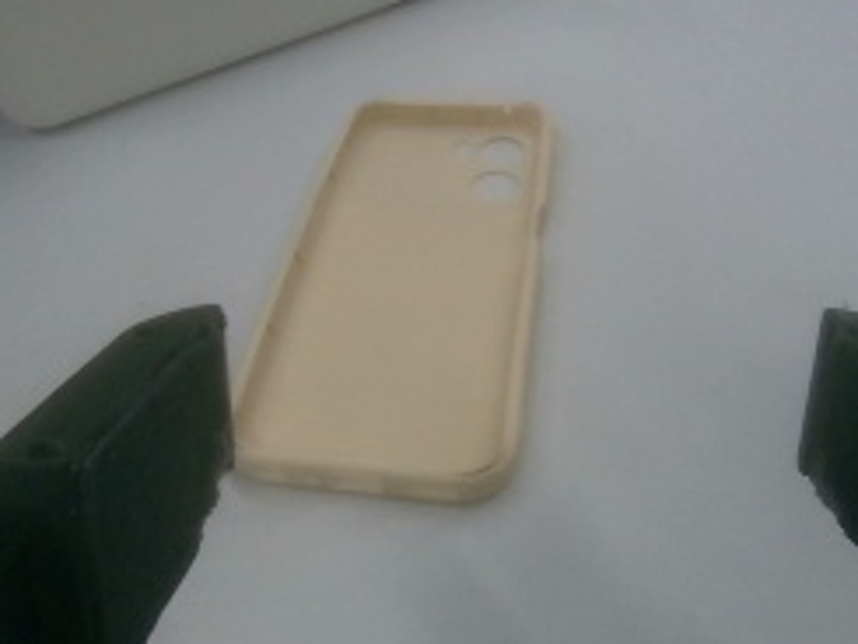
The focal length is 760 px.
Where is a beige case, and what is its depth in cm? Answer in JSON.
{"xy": [383, 376], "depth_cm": 22.6}
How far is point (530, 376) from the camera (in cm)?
22.4
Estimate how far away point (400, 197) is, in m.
0.28
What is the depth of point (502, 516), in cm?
19.5
